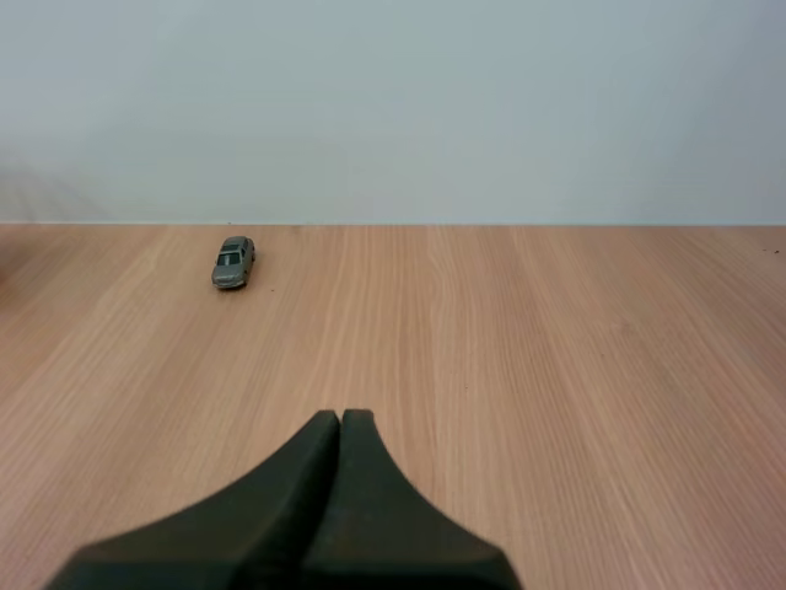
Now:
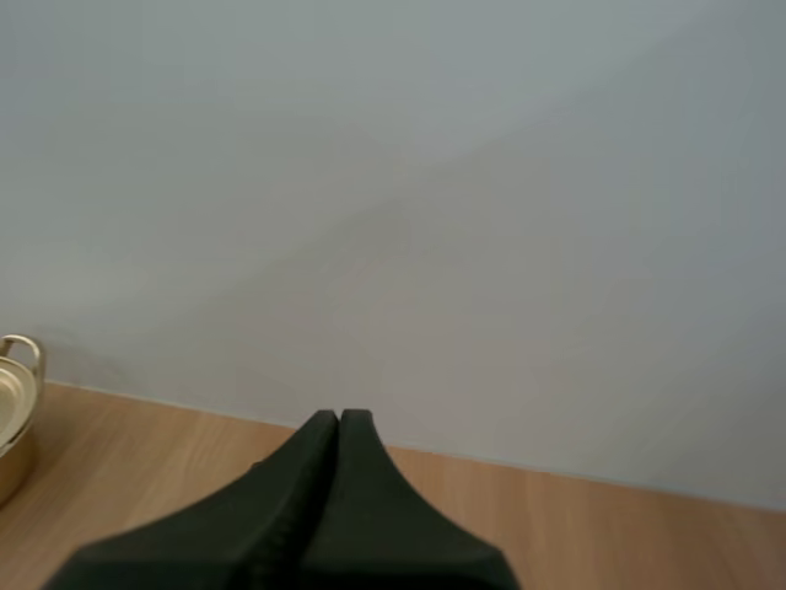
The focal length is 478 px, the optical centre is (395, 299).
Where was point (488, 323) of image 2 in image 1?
[445, 34]
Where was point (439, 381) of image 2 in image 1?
[406, 127]
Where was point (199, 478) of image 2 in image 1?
[172, 266]
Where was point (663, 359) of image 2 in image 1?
[628, 47]
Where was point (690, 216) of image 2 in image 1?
out of view
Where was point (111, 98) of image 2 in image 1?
out of view
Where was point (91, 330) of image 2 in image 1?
[30, 139]
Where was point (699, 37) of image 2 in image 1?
out of view
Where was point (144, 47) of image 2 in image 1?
out of view
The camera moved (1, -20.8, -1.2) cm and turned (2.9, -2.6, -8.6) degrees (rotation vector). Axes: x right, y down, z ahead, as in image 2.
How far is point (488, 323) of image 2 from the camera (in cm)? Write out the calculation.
In image 1: (445, 34)
Lens distortion: small
Corrected for the turn = (445, 34) rotated by (-2.9, 2.6, 8.6) degrees = (502, 75)
Disparity in y = 75 − 323 = -248 px
Pixels from centre = 75 − 299 = -224 px
Depth = (focal length × move down − pixels from centre × move ahead) / disparity = (478 × (-20.8) − (-224) × (-1.2)) / (-248) = (-9942.4 − 268.8) / (-248) = -10211.2 / (-248) = 41.2 cm
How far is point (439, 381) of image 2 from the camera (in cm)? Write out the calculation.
In image 1: (406, 127)
Lens distortion: small
Corrected for the turn = (406, 127) rotated by (-2.9, 2.6, 8.6) degrees = (451, 158)
Disparity in y = 158 − 381 = -223 px
Pixels from centre = 158 − 299 = -141 px
Depth = (focal length × move down − pixels from centre × move ahead) / disparity = (478 × (-20.8) − (-141) × (-1.2)) / (-223) = (-9942.4 − 169.2) / (-223) = -10111.6 / (-223) = 45.3 cm
